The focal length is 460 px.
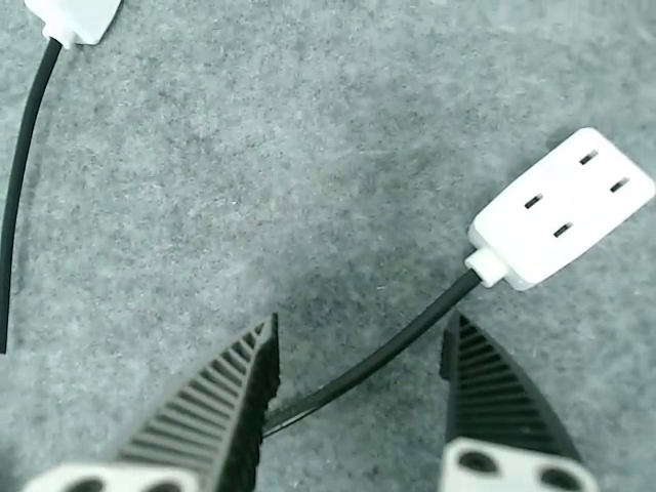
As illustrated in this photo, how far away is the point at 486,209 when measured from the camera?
5.91 inches

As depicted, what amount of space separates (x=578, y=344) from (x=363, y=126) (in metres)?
0.11

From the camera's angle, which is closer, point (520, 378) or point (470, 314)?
point (520, 378)

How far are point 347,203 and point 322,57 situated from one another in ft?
0.22

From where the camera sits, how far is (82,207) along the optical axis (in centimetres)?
19.4

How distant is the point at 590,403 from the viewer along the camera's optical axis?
0.480 feet

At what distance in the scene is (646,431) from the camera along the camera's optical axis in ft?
0.47

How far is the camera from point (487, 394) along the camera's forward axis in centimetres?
9.3

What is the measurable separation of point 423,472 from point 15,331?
16.2 cm

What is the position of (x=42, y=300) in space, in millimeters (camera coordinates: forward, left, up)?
(185, 113, -22)

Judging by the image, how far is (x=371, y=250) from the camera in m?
0.17

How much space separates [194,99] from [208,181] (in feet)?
0.13

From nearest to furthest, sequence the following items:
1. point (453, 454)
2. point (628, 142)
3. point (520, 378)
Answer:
point (453, 454)
point (520, 378)
point (628, 142)

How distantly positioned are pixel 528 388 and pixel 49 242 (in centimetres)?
18.6

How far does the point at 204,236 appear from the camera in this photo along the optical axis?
18.1cm

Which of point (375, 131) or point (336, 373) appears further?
point (375, 131)

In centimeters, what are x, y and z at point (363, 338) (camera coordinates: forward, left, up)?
(16.2, -1.3, -3.2)

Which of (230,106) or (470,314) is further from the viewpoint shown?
(230,106)

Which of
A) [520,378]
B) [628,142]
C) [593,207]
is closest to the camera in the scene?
[520,378]

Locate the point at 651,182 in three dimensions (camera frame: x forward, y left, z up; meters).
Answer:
(0.139, -0.098, 0.019)

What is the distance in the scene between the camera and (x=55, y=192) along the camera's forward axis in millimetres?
198

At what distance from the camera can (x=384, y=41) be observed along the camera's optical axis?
0.19 meters

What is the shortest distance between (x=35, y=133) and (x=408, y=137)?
0.541 feet
